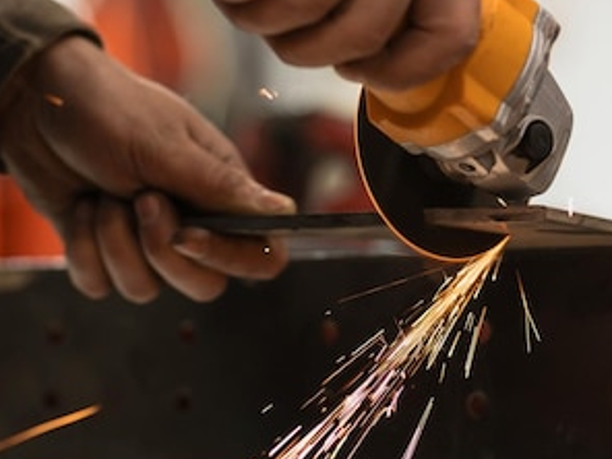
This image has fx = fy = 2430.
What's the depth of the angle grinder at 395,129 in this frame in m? 1.20 m
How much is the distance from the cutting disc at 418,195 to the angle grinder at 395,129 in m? 0.07 m
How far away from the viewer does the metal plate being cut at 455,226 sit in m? 1.26 m
